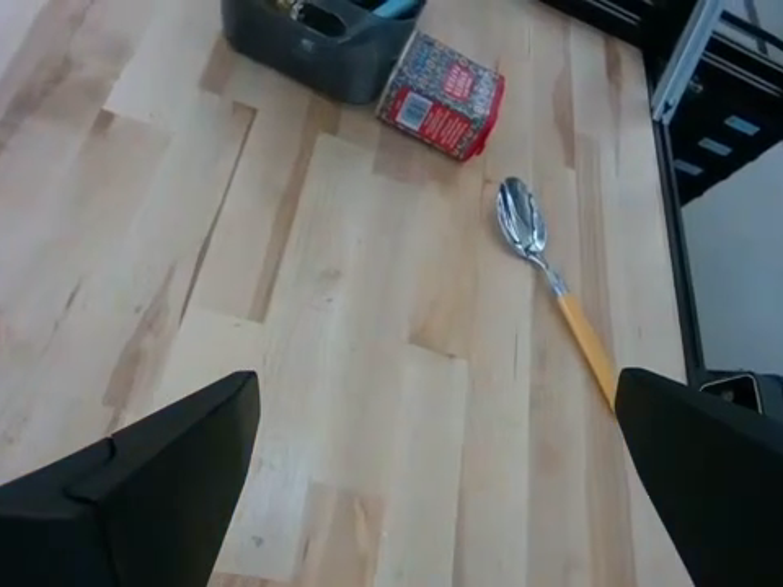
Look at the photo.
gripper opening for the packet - 8.2 cm
